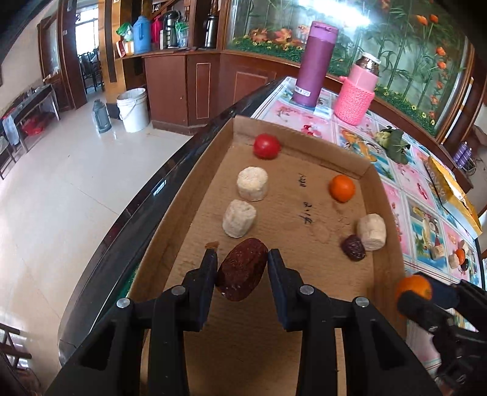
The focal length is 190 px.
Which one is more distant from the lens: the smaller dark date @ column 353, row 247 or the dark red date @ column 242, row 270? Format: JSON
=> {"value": "smaller dark date"}
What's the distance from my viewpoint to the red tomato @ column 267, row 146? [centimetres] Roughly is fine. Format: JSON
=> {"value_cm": 21}
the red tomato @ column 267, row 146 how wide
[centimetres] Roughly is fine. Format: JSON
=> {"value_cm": 3}
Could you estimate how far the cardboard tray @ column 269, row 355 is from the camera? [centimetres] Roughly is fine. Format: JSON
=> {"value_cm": 10}
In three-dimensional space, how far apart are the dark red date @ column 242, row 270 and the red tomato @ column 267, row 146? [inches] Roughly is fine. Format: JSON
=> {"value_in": 6}
